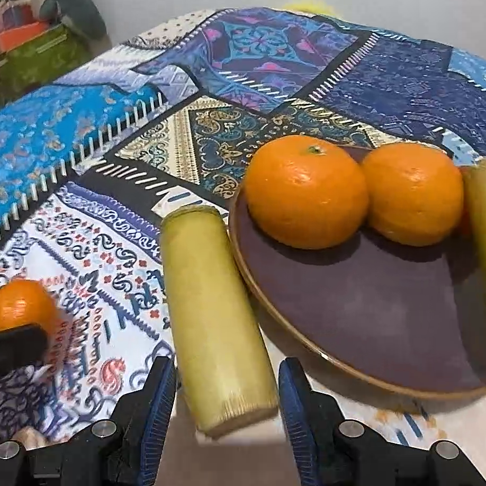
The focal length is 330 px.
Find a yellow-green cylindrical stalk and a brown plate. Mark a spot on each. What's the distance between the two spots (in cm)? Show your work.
Yellow-green cylindrical stalk: pixel (220, 349), depth ≈ 12.0 cm
Brown plate: pixel (396, 316), depth ≈ 14.4 cm
Offset in the image plane ≈ 8.6 cm
Depth offset = 14.4 - 12.0 = 2.4 cm
Total distance = √(offset in the image plane² + depth offset²) = √(8.6² + 2.4²) = 8.9 cm
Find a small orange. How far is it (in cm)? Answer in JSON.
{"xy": [305, 194], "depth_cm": 13.9}
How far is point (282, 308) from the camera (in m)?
0.134
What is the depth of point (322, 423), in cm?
7.9
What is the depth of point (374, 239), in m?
0.173
